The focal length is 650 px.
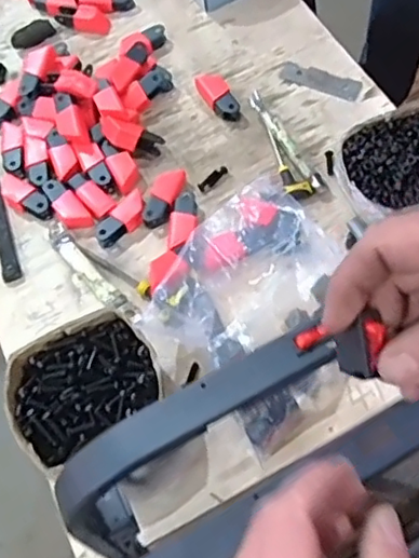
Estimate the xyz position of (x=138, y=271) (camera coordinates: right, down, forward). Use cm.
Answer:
(-8.8, -1.0, 81.7)

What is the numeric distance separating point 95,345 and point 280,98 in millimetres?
450

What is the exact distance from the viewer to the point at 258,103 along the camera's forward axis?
90.2cm

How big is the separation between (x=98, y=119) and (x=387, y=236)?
2.213 ft

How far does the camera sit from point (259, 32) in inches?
38.40

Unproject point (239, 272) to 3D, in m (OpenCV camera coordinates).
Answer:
(0.035, -0.009, 0.784)

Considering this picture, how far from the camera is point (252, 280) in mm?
796

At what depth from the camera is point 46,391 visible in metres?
0.69

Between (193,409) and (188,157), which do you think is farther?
(188,157)

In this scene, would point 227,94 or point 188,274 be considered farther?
point 227,94

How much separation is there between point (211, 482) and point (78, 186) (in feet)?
1.32

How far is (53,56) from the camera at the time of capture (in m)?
0.93

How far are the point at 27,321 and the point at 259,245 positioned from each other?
297 mm

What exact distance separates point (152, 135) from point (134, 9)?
270mm

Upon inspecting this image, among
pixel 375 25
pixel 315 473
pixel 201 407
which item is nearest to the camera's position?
pixel 315 473

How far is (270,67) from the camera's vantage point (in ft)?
3.08

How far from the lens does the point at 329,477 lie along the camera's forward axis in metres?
0.33

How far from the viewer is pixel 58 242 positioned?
0.84 m

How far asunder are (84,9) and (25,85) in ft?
0.60

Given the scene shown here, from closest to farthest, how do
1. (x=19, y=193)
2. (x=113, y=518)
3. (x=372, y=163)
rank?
(x=113, y=518) < (x=372, y=163) < (x=19, y=193)

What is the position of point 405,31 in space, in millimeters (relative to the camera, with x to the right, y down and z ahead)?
(434, -545, 1395)

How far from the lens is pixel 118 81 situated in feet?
2.92

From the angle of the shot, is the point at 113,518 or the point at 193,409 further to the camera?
the point at 113,518
